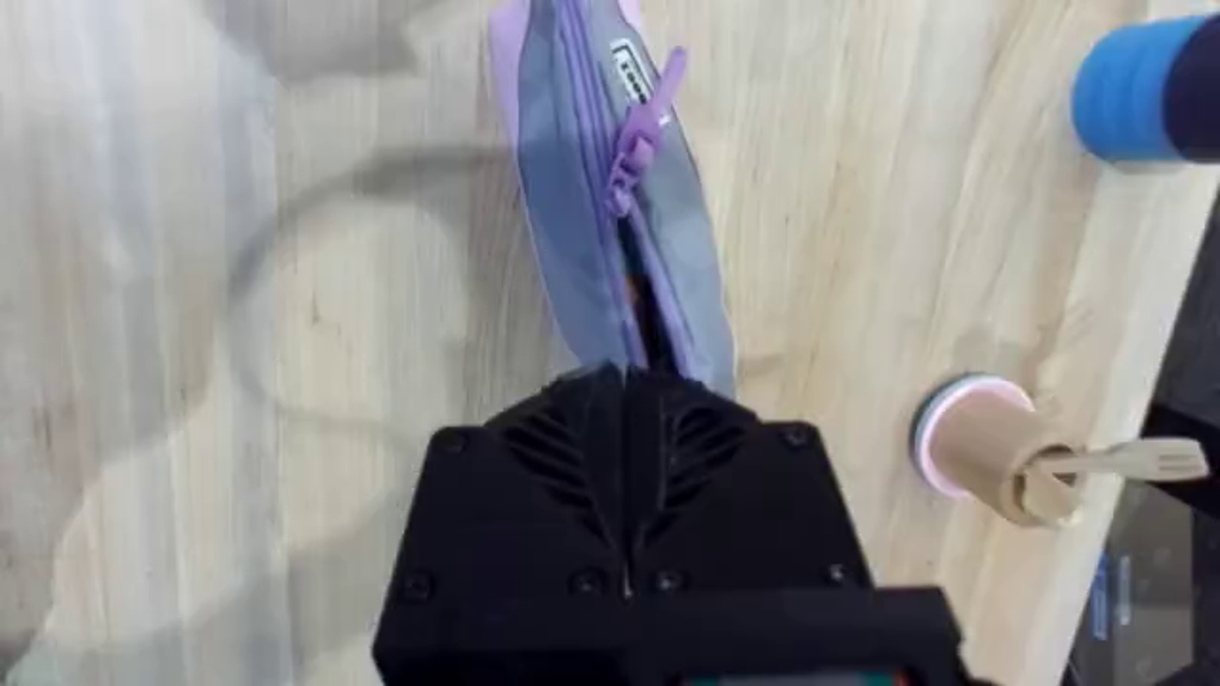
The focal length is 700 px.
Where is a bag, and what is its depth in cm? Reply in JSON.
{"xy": [612, 189], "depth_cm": 26.6}
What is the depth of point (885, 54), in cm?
37.0
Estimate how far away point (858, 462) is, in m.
0.436
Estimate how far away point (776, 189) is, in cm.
37.8
